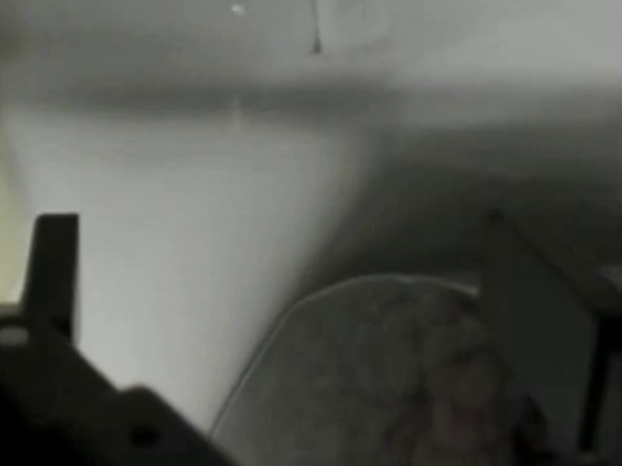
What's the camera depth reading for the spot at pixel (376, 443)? 19.5 cm or so.
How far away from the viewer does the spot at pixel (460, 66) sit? Roughly 22.7 cm.
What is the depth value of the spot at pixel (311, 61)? The camera is 21.3 cm from the spot at pixel (311, 61).
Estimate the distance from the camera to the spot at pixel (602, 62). Estimated at 24.0 cm.
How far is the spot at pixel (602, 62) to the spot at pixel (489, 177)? Around 3.6 cm, point to point.
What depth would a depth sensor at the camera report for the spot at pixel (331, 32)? Its depth is about 21.0 cm.
